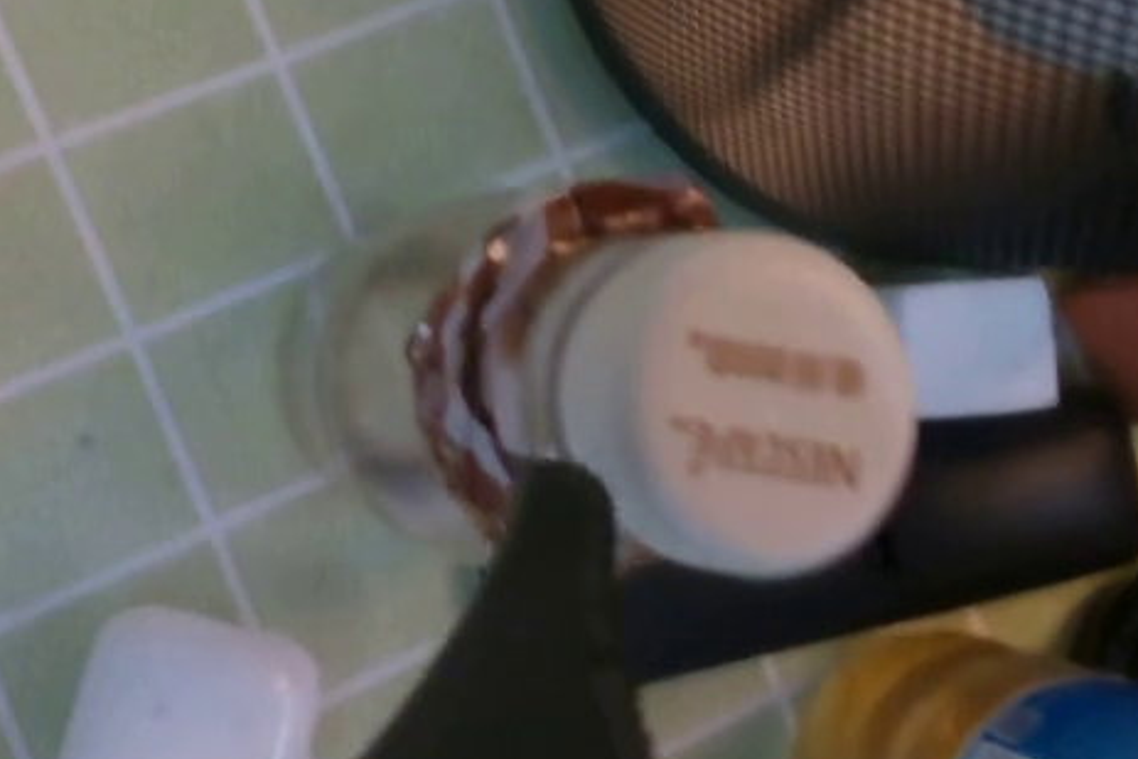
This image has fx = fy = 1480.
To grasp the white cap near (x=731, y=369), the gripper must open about 3 cm.
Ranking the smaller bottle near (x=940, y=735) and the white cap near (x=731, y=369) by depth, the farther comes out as the smaller bottle.
